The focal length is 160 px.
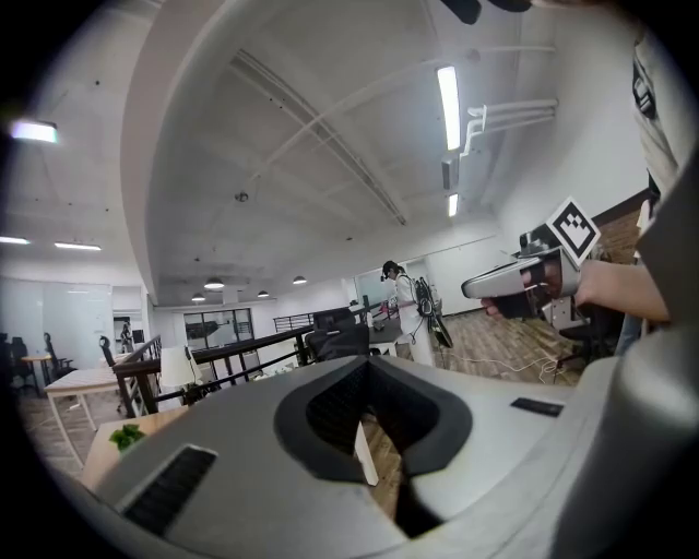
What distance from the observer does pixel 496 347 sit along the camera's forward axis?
6.140 ft

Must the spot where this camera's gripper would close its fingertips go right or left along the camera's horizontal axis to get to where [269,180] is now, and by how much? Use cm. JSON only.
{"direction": "left", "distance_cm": 157.9}

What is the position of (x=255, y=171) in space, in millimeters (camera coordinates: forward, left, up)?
(2153, 1687, 1698)

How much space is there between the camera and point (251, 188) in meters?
2.474

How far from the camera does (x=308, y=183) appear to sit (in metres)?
2.812

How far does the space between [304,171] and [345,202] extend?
1.356 m

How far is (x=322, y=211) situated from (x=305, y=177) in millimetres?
1222

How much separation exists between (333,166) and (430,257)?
3.760m

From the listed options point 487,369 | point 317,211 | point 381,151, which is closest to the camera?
point 487,369

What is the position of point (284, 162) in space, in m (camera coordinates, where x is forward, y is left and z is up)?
(2.171, 1.176, 1.809)

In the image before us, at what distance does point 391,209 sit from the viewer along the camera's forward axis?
13.622 feet

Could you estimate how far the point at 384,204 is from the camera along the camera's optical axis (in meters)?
3.886

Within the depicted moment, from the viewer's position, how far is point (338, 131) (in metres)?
1.743

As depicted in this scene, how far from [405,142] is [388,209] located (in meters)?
2.016

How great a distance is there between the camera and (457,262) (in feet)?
14.831

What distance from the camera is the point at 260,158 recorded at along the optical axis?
1.955 metres

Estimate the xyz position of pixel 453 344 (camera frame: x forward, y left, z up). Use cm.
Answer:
(255.2, -167.3, -121.0)

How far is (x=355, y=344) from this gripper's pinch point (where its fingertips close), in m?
1.186

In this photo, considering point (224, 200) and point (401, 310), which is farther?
point (224, 200)

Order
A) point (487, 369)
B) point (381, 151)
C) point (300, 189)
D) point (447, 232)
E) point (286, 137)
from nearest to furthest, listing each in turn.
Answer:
point (487, 369), point (286, 137), point (381, 151), point (300, 189), point (447, 232)

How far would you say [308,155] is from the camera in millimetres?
2175

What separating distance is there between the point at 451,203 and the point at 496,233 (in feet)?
7.028

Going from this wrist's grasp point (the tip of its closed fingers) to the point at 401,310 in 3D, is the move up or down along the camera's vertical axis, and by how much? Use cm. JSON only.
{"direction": "down", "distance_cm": 31.6}

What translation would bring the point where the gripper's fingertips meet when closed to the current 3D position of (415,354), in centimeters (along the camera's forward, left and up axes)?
(153.2, -60.8, -79.9)

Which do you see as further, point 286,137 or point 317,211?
point 317,211

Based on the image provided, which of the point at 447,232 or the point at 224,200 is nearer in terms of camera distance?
the point at 224,200

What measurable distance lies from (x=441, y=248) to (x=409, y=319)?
3.872 metres
